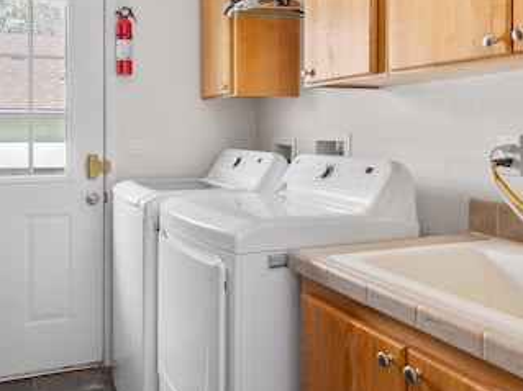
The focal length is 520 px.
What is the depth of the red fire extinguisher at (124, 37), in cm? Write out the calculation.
Endpoints: (125, 6), (123, 76)
Actual size ≈ 36.4 cm
Size in the image = √((125 - 123)² + (76 - 6)²) = 70 px
Depth = focal length × actual size / size in the image = 520 × 36.4 / 70 = 270.4 cm
